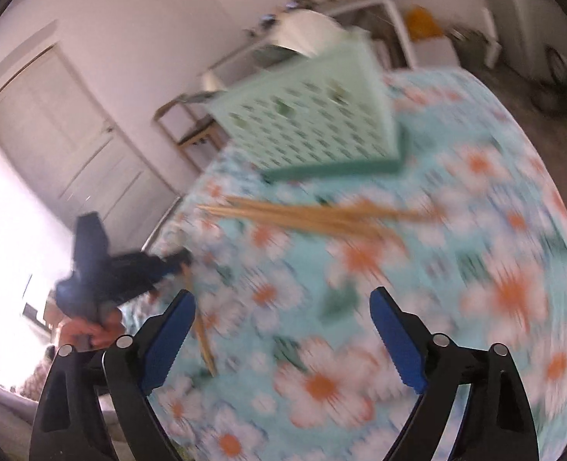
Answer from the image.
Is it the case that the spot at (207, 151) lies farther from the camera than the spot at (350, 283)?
yes
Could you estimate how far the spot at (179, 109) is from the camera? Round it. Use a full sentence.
The spot at (179, 109) is at a depth of 60 in.
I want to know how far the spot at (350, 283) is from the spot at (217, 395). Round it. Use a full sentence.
Measured in 3D, the distance from the spot at (350, 283) to the spot at (217, 395) is 6 in.
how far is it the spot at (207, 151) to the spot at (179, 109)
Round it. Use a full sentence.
The spot at (207, 151) and the spot at (179, 109) sit about 16 in from each other.
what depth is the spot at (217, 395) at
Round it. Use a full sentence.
The depth of the spot at (217, 395) is 7 in.
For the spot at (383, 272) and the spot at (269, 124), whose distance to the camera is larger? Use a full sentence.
Ranking the spot at (383, 272) and the spot at (269, 124) by depth, the farther comes out as the spot at (269, 124).
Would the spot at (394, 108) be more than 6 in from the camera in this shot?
yes
